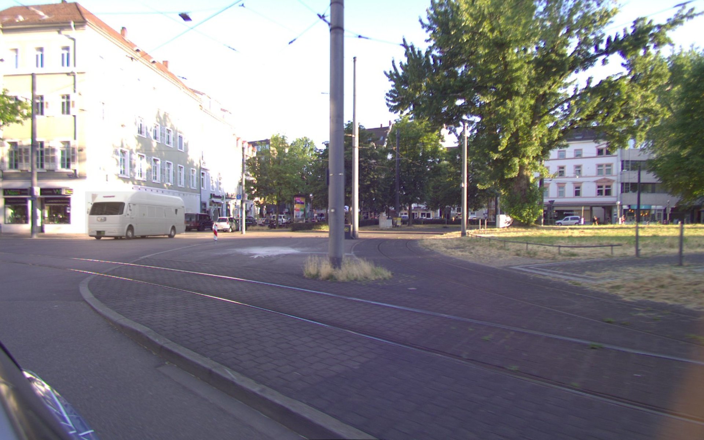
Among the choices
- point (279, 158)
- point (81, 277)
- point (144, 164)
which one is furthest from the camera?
point (279, 158)

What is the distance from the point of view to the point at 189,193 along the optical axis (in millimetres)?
48216

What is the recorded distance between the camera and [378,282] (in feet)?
28.7

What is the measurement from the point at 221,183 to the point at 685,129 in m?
57.3

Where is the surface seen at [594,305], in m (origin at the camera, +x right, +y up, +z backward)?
(4.63, -1.57, -6.82)

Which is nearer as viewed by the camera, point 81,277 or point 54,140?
point 81,277

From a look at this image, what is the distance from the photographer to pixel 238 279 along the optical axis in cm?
941

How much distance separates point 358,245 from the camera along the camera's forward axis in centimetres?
2027

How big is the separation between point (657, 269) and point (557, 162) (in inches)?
2799

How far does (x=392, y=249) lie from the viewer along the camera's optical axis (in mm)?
18463

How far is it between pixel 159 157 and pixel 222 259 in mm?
33431

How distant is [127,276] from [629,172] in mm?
80052

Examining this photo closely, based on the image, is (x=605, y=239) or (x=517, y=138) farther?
(x=517, y=138)

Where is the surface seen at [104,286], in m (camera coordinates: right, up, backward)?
(-5.66, -1.53, -8.56)

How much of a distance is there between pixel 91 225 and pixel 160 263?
2421cm

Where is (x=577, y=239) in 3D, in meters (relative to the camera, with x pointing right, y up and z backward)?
(12.76, -1.15, -20.20)

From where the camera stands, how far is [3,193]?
101 feet

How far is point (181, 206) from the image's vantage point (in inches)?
1835

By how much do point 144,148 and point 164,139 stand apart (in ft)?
13.2

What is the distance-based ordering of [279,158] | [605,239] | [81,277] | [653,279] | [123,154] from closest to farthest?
[653,279] → [81,277] → [605,239] → [123,154] → [279,158]

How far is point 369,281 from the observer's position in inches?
342

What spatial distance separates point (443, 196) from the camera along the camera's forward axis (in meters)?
48.7
